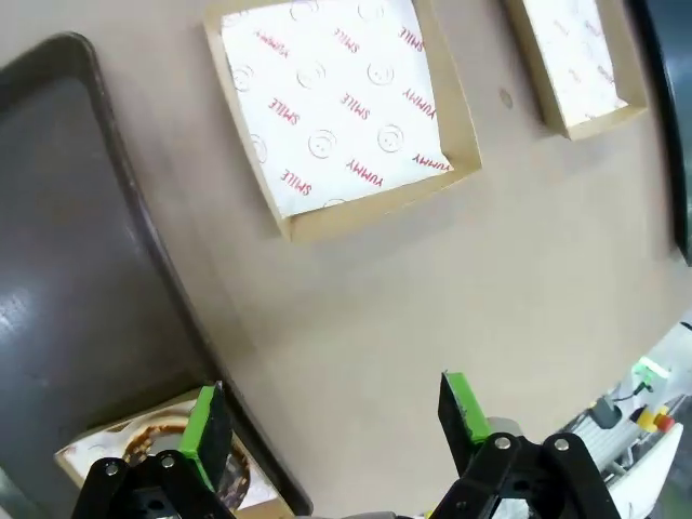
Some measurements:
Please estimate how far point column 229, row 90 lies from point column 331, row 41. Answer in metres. about 0.075 metres
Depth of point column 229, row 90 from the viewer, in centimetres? about 19.1 centimetres
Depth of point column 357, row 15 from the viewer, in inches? about 8.5 inches
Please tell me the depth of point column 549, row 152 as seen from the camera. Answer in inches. about 11.0 inches
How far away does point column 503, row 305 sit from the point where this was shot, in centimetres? about 29.9 centimetres
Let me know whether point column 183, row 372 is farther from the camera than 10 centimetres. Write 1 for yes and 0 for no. 1
